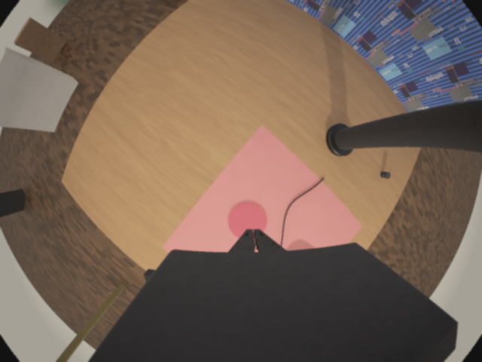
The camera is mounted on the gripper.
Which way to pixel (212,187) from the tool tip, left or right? left
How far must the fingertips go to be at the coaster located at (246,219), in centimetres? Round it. 30 centimetres
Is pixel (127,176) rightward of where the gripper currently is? no
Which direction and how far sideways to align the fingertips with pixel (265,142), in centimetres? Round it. right: 5 centimetres
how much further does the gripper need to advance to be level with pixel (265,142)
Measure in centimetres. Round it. 29 centimetres
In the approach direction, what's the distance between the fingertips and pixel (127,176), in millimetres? 283 millimetres
